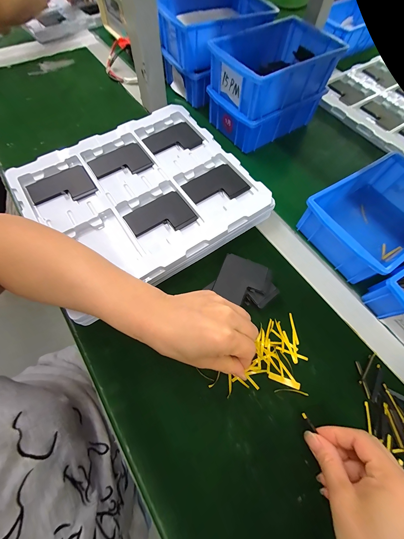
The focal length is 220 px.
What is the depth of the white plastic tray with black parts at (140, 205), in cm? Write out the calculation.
Opposite edges: (5, 171), (274, 205)
Actual size: about 42.7 cm
Size in the image = sqrt((274 - 5)^2 + (205 - 171)^2) = 271 px
Distance = focal length * actual size / size in the image = 220 * 42.7 / 271 = 34.7 cm
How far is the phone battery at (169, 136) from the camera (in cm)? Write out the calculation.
Opposite edges: (150, 151), (195, 131)
Actual size: about 8.7 cm
Size in the image = sqrt((195 - 150)^2 + (151 - 131)^2) = 49 px
Distance = focal length * actual size / size in the image = 220 * 8.7 / 49 = 39.1 cm
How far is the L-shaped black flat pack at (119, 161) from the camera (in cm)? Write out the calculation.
Opposite edges: (95, 175), (146, 153)
Actual size: about 9.2 cm
Size in the image = sqrt((146 - 95)^2 + (175 - 153)^2) = 56 px
Distance = focal length * actual size / size in the image = 220 * 9.2 / 56 = 36.1 cm
